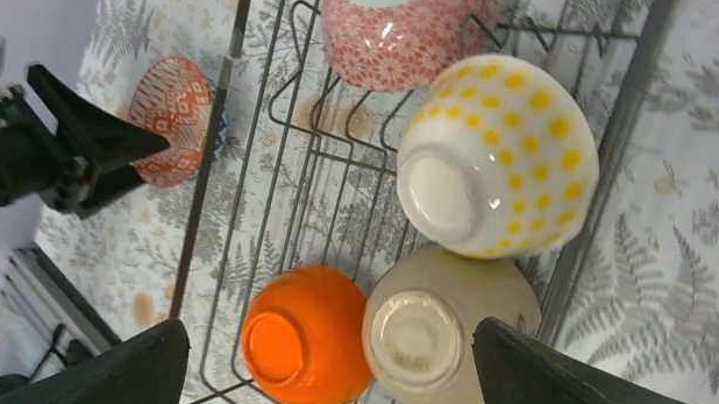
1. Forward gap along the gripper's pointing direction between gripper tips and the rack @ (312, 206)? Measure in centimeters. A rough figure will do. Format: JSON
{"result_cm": 24}
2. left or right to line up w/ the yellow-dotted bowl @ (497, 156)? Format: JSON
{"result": "right"}
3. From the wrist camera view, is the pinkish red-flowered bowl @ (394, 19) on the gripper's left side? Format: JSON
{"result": false}
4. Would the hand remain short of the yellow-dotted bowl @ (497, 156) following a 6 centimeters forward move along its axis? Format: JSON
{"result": true}
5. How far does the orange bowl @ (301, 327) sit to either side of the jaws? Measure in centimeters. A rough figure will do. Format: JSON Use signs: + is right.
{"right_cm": -2}
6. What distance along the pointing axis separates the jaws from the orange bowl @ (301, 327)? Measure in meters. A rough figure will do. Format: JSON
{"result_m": 0.11}
